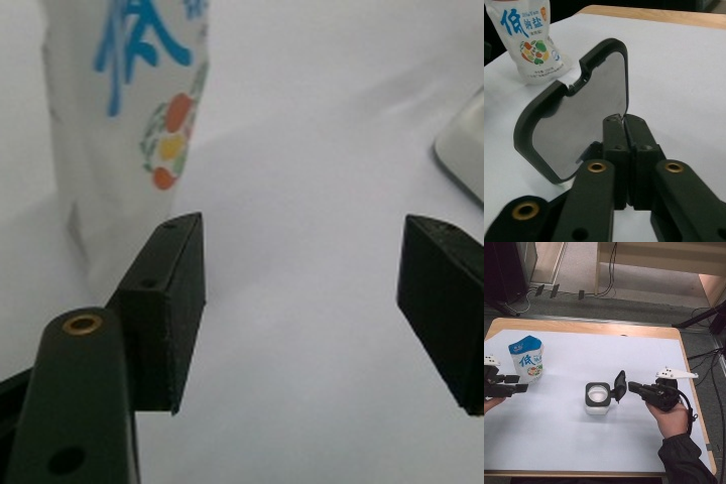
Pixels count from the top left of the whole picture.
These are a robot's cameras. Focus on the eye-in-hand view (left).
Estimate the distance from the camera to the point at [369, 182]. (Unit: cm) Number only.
24.8
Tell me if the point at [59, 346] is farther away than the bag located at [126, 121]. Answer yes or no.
no
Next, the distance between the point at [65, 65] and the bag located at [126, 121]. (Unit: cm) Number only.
3.2
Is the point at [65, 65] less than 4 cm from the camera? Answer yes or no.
no
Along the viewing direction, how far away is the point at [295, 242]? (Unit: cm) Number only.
21.7
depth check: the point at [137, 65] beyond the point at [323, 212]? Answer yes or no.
no
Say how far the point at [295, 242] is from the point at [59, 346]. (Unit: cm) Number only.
16.0
